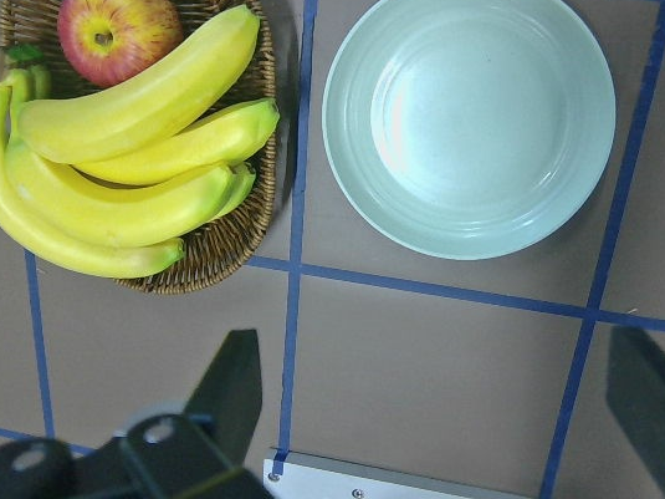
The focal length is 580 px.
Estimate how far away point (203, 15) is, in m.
0.415
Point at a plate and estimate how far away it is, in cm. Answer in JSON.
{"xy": [469, 116], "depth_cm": 40.8}
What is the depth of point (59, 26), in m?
0.369
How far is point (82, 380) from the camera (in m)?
0.546
